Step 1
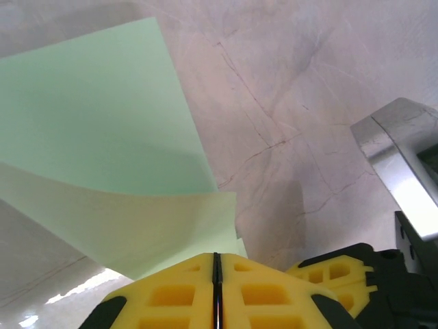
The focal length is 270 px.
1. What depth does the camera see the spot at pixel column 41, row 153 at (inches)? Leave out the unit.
3.3
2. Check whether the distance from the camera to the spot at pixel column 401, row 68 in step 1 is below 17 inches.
yep
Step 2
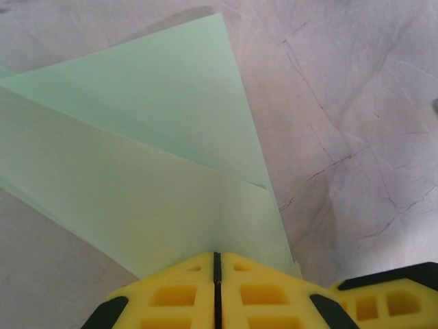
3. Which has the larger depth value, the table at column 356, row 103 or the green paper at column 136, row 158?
table
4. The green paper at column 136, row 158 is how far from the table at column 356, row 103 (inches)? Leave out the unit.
3.6
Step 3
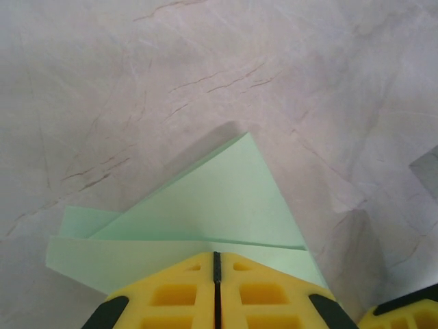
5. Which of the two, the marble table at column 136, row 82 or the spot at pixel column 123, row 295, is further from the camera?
marble table at column 136, row 82
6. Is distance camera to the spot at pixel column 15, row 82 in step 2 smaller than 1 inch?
nope
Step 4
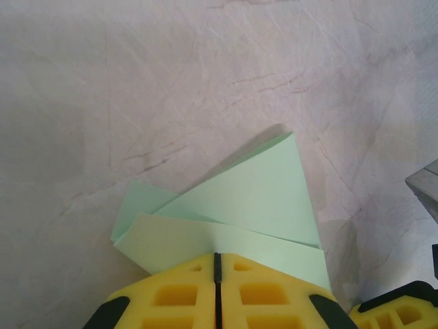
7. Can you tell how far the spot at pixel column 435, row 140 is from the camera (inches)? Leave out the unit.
8.4
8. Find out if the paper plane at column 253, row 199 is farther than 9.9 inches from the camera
nope
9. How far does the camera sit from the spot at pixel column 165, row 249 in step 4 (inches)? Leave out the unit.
3.3
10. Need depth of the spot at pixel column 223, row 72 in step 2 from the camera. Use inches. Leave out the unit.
3.3
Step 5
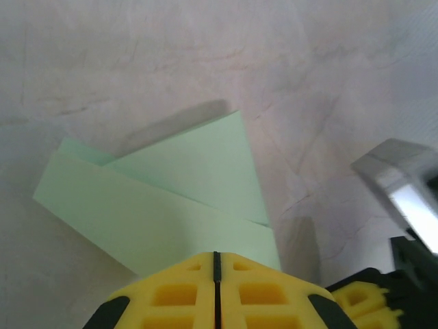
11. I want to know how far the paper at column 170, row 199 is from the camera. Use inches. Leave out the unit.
3.8
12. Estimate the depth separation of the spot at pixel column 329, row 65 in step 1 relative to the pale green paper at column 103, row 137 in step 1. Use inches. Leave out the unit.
2.2
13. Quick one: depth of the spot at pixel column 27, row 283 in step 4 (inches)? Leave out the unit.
2.5
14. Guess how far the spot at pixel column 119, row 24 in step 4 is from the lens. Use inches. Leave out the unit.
2.8
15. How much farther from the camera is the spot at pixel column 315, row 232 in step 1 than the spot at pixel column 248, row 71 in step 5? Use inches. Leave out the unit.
1.5
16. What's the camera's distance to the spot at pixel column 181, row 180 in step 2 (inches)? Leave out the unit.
3.3
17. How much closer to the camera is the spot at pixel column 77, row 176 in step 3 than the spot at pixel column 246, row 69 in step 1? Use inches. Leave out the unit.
1.5
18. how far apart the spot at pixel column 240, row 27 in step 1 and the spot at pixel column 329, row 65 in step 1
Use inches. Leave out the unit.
2.5
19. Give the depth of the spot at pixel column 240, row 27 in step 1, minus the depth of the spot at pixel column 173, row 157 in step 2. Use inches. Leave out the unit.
1.4
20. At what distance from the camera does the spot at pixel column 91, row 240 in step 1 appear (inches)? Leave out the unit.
3.8
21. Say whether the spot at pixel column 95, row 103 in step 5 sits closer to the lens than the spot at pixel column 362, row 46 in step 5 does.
yep
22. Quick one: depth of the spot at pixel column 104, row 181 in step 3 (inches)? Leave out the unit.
3.4
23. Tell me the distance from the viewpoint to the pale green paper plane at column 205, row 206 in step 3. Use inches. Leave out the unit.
3.9
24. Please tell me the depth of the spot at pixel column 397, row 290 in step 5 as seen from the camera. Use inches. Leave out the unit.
4.9
